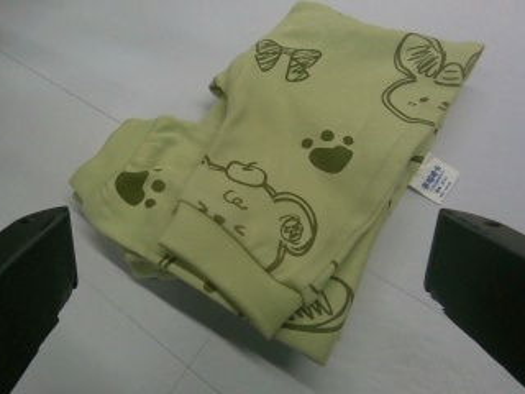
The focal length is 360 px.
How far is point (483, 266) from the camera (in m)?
0.073
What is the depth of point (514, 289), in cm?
6.8
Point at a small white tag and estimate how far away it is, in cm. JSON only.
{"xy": [433, 179], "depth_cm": 20.8}
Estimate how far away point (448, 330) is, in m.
0.170
